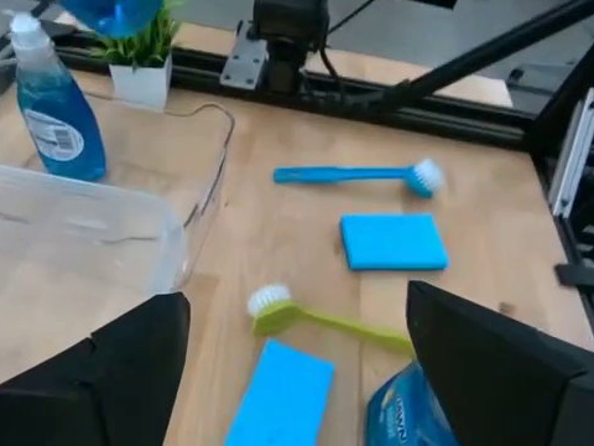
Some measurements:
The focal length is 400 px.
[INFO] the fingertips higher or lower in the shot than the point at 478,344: higher
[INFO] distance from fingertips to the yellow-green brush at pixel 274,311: 23.6 centimetres
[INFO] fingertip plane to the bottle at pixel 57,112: 29.3 centimetres
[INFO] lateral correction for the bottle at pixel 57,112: left
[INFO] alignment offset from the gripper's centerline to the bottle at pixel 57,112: 19.9 centimetres to the left, then 2.9 centimetres up
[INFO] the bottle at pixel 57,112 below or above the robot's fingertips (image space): above
